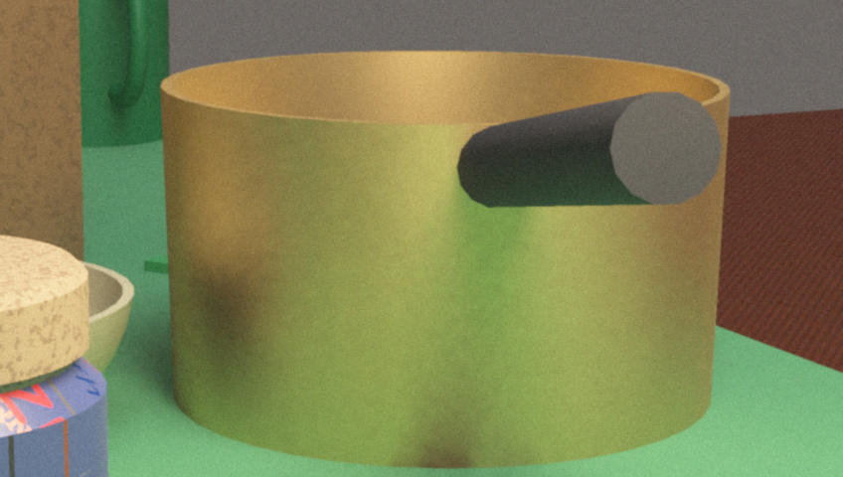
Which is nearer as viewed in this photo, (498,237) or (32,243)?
(32,243)

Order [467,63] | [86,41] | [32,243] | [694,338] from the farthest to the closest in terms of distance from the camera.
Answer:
[86,41] → [467,63] → [694,338] → [32,243]

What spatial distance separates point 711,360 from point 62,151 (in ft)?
0.93

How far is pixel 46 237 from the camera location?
2.736 feet

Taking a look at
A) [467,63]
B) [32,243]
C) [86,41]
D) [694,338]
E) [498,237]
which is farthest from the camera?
[86,41]

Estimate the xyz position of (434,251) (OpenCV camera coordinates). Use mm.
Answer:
(4, 4, 596)

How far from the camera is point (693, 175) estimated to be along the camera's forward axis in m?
0.43

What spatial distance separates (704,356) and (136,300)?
23.9 centimetres

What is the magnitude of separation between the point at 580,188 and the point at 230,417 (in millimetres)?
203

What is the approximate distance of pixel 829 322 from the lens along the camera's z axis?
13.009ft

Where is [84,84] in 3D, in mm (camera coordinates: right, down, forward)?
(-171, -78, 1139)

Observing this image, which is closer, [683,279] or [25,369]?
[25,369]

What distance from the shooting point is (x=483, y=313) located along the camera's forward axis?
601mm

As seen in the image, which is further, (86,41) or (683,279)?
(86,41)

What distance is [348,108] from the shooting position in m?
0.75

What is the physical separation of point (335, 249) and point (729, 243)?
4.10 metres

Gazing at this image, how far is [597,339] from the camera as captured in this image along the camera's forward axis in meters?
0.61

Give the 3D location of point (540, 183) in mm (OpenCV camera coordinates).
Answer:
(26, -12, 495)

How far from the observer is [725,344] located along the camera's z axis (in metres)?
0.75

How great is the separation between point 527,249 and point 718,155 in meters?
0.17

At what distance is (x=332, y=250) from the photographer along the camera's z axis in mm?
602

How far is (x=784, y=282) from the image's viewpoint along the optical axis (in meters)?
4.28

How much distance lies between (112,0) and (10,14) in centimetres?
32.6
